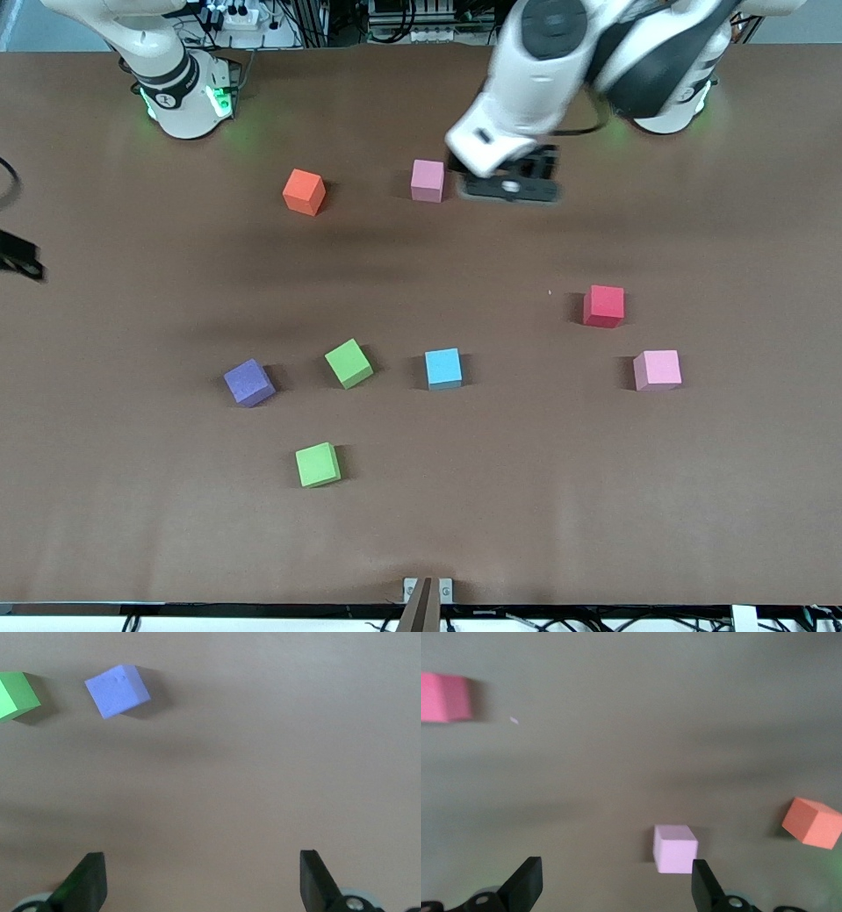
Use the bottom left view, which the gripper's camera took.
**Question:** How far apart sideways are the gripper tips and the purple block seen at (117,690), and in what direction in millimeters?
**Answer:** Left: 139 mm.

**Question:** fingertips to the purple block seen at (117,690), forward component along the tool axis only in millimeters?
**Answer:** 314 mm.

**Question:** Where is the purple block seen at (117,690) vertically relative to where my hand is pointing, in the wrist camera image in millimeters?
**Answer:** Up: 87 mm.

